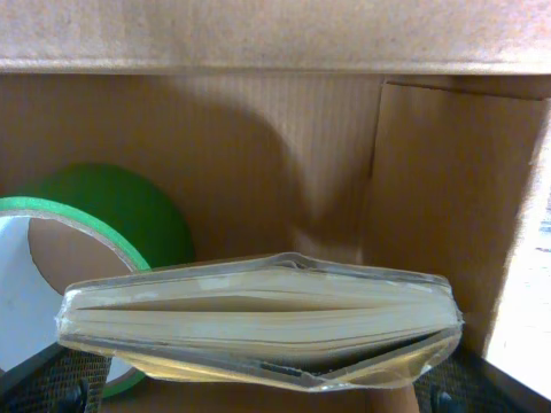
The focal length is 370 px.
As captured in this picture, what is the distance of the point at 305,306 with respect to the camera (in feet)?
0.241

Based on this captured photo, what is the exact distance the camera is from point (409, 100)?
0.132 meters

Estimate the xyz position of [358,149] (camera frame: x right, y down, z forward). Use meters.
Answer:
(0.037, -0.025, 0.166)

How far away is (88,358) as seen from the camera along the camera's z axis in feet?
0.270

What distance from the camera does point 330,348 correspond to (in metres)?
0.072

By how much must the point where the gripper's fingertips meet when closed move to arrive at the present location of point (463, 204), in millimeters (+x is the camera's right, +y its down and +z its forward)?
(53, -35, 5)

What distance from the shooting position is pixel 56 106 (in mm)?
158

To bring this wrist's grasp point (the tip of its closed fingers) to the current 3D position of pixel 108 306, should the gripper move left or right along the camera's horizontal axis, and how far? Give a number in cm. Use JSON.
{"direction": "left", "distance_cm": 3.0}

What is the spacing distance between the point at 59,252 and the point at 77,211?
0.249 ft

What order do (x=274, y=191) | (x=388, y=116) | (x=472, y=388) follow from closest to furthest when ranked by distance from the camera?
(x=472, y=388) → (x=388, y=116) → (x=274, y=191)

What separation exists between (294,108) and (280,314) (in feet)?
0.353

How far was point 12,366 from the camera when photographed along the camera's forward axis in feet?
0.478

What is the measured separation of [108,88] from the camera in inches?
6.15

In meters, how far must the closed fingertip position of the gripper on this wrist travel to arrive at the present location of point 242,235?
0.089

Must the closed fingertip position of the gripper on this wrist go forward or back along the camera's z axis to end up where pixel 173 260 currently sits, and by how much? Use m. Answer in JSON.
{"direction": "forward", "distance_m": 0.059}

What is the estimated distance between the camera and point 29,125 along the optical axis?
0.528 feet

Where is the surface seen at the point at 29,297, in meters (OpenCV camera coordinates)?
(-0.115, 0.043, 0.168)

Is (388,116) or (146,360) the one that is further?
(388,116)

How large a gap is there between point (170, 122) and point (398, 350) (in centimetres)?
13.0

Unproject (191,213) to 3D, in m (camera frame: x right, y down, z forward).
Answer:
(-0.040, 0.004, 0.176)

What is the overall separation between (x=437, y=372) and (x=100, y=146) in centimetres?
15.5

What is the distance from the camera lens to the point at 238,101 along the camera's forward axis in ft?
0.521

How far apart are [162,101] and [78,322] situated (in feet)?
0.359

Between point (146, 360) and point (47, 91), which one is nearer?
point (146, 360)

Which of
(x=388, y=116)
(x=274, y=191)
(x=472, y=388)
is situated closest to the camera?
(x=472, y=388)
